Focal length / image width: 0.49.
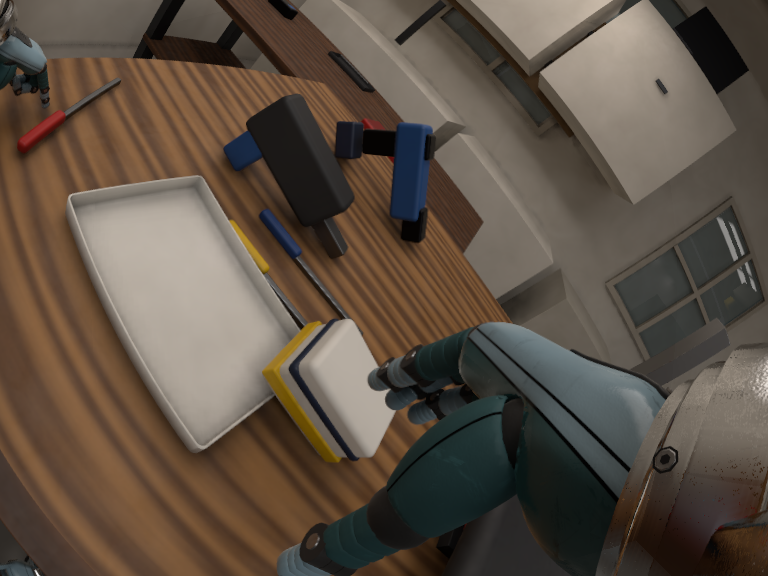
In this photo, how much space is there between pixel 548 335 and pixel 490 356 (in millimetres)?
2516

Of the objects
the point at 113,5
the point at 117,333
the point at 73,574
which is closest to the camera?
the point at 73,574

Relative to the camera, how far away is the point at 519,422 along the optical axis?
0.072 meters

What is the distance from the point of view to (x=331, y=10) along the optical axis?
6.758 ft

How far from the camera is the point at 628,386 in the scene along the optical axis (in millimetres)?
58

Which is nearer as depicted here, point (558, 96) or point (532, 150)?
point (558, 96)

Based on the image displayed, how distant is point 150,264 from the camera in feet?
1.190

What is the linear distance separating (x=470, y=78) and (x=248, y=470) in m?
3.027

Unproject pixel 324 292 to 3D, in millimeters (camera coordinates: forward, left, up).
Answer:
(554, 89, -7)

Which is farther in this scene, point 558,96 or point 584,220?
point 584,220

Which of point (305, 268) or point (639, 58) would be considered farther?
point (639, 58)

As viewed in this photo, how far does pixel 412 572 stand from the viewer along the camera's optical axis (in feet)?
1.273

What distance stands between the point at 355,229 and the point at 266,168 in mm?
215

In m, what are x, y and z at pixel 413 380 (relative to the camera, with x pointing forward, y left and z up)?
(0.153, -0.012, -0.039)

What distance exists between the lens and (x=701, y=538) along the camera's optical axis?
0.93 inches

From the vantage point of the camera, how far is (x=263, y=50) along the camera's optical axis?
112.7 cm

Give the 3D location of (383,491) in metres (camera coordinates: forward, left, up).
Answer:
(0.086, 0.000, -0.052)

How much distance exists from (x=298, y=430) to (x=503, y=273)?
2123mm

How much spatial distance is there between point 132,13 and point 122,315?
2443mm

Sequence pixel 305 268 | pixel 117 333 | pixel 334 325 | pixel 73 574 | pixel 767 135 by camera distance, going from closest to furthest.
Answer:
1. pixel 73 574
2. pixel 117 333
3. pixel 334 325
4. pixel 305 268
5. pixel 767 135

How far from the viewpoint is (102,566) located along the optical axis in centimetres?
17.7

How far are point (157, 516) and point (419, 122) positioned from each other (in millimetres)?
2329

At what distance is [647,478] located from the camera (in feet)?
0.122
